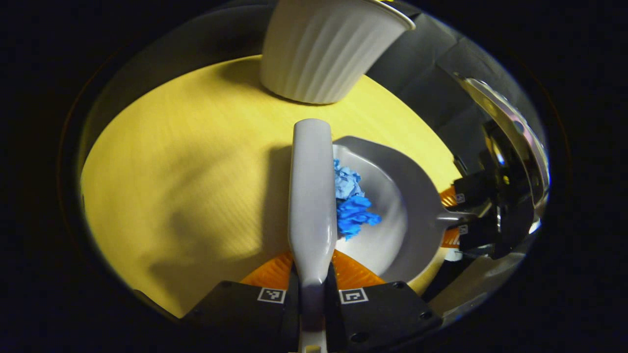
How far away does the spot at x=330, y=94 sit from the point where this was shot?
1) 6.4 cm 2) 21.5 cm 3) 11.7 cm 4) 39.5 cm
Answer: 2
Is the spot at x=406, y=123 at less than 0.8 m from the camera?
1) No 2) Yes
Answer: 2
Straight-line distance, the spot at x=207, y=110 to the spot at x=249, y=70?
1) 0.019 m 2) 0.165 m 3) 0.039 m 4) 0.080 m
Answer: 2
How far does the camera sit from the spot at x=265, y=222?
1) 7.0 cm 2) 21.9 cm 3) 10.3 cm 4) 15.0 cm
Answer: 4
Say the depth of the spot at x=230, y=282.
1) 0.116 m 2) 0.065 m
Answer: 2
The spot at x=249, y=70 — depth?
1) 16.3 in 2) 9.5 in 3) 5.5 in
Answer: 2
